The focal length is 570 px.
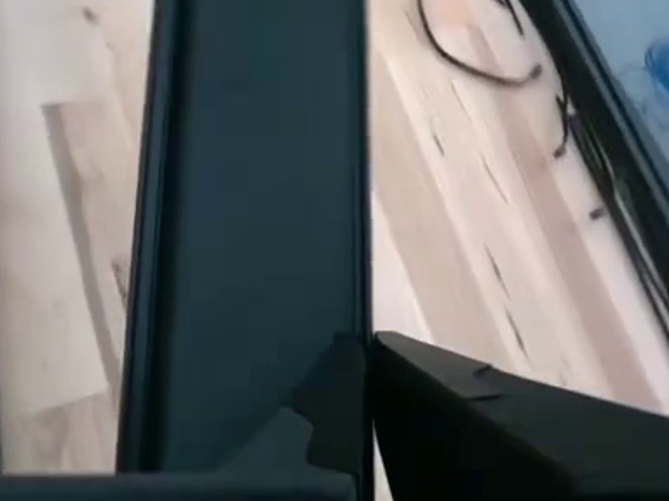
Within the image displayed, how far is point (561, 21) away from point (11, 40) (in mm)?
374

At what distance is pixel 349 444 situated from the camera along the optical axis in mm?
63

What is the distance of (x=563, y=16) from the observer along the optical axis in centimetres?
42.6

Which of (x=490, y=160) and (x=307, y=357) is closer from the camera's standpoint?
(x=307, y=357)

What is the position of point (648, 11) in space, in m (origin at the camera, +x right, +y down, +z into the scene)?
(1.011, -0.772, 1.871)

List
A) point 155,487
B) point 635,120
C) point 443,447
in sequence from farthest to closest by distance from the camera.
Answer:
1. point 635,120
2. point 443,447
3. point 155,487

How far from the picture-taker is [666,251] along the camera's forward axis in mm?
391

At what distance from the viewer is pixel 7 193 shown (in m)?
0.289

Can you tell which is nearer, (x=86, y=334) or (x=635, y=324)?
(x=86, y=334)

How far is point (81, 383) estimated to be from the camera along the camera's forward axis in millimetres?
269

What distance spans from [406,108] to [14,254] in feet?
0.832

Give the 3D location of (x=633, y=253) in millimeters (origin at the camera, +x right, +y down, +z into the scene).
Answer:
(202, 2, 391)

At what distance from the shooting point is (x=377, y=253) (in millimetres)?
338

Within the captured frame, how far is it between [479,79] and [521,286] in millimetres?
153

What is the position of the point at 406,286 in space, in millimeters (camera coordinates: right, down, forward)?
(42, 21, 336)

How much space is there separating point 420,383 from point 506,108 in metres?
0.362

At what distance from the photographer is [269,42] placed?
10.9 centimetres

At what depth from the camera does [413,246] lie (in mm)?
346

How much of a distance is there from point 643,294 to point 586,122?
12.9cm

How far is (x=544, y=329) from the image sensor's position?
0.351 meters

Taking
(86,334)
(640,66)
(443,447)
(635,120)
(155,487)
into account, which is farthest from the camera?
(640,66)

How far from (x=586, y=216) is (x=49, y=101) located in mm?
347

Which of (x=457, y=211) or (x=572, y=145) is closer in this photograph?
(x=457, y=211)
